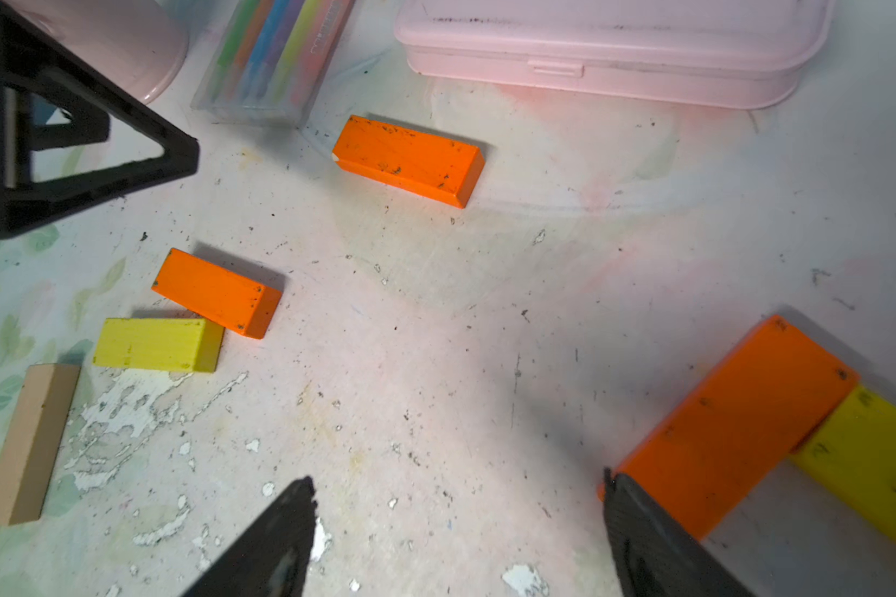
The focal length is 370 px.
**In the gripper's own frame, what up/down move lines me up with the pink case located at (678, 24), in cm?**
11.0 cm up

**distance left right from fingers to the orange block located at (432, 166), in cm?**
1.1 cm left

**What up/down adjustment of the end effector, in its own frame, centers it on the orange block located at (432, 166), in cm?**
5.2 cm up

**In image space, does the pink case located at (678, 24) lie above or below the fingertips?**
Above

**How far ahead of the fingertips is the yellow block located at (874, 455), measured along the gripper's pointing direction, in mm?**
17 mm

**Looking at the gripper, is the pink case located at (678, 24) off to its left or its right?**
Right

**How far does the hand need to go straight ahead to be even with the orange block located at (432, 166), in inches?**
5.5 in

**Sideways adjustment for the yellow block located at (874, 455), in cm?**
13.0 cm right

